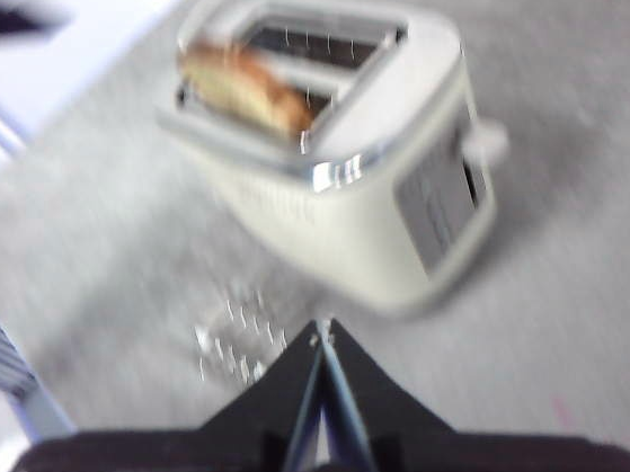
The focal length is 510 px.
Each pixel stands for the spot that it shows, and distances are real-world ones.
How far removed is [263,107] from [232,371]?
246 millimetres

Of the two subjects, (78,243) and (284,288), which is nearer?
(284,288)

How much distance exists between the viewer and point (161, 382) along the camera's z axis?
48.8 cm

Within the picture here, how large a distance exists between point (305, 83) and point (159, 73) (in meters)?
0.59

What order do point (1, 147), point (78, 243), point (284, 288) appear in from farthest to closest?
point (1, 147), point (78, 243), point (284, 288)

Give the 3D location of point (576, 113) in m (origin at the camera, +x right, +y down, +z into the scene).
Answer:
(0.244, -0.115, 0.473)

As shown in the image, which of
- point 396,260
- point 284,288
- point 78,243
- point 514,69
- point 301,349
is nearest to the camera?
point 301,349

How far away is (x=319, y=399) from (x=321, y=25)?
13.40 inches

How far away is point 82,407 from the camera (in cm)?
51.0

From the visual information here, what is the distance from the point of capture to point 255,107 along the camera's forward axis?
34.5 centimetres

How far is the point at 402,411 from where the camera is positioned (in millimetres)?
85

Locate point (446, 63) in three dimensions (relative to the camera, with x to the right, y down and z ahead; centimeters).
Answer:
(8.1, -10.6, 31.0)

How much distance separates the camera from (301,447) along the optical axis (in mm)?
89

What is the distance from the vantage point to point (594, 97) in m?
0.47

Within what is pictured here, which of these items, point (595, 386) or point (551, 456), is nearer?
point (551, 456)

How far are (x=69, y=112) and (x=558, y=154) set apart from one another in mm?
812

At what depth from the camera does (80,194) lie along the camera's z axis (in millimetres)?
740

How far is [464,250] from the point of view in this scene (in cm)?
40.1

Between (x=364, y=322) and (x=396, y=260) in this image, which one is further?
(x=364, y=322)

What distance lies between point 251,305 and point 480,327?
0.22 m

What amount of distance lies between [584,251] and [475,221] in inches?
3.45

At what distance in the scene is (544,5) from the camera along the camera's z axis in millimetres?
576

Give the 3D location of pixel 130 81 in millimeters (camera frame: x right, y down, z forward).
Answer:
(-318, -267, 885)
